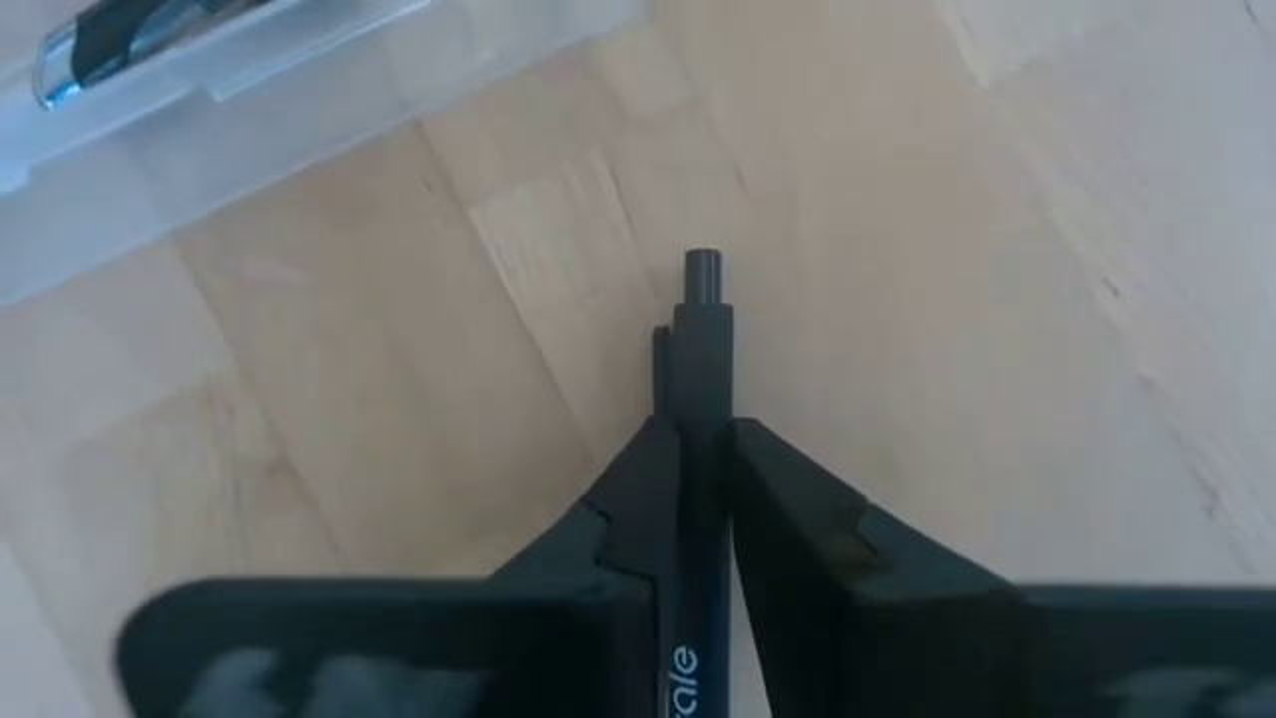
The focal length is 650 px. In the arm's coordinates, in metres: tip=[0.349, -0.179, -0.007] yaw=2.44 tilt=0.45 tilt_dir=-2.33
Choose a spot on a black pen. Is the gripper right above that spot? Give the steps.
Black pen: at (698, 401)
Going straight down, the gripper lands at: (701, 471)
Offset right in the picture ≈ -0.002 m
Offset up in the picture ≈ 0.012 m
Picture right, in the arm's axes = (cos(yaw), sin(yaw)) = (cos(2.44), sin(2.44)) = (-0.764, 0.645)
Picture up, in the arm's axes = (-sin(yaw), cos(yaw)) = (-0.645, -0.764)
Move = offset right × picture right + offset up × picture up = -0.002 × (-0.764, 0.645) + 0.012 × (-0.645, -0.764) = (-0.006, -0.010) m
Goal = tip + move = (0.349, -0.179) + (-0.006, -0.010) = (0.343, -0.189) m
Distance to move = √((-0.006)² + (-0.010)²) = 0.012 m
Lined up (within 0.02 m)? 0.012 < 0.02, so yes
